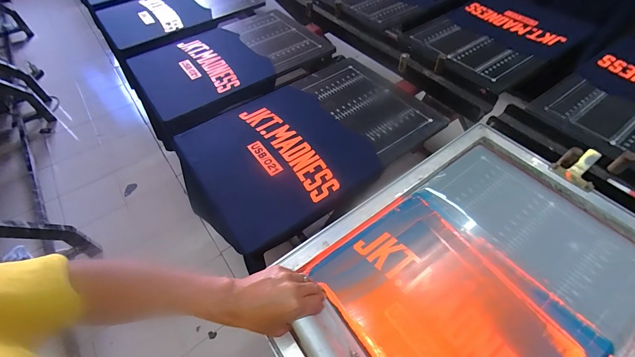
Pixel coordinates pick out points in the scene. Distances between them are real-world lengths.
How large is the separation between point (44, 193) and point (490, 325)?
212.2cm

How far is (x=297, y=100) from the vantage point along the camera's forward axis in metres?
0.814

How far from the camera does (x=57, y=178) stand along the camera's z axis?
166.1 centimetres

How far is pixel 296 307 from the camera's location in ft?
1.195

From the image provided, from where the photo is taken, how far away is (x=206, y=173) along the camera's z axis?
70.2 cm

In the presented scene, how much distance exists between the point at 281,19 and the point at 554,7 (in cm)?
125.9

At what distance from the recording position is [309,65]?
915mm

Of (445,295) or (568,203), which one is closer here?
(445,295)

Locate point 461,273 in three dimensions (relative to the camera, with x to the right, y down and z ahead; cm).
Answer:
(25.2, 16.7, 51.4)

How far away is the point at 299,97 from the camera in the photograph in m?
0.821

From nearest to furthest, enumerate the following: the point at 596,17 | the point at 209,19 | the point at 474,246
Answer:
the point at 474,246 < the point at 209,19 < the point at 596,17

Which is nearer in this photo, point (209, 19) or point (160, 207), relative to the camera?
point (209, 19)

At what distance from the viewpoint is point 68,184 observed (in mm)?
1618

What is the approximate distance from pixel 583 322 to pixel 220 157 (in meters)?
0.755

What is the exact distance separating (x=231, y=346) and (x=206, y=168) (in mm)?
849

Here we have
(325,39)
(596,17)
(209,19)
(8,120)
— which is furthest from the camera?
(8,120)

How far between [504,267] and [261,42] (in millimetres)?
955

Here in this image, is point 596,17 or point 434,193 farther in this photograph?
point 596,17

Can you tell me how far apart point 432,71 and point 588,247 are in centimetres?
56.5

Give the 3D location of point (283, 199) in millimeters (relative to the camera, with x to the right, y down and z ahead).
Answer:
(-73, 46, 631)

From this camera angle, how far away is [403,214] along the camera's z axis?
596 mm

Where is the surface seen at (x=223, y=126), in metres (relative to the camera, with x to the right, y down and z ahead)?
(-0.243, -0.134, 0.753)

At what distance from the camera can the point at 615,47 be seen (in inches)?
42.73
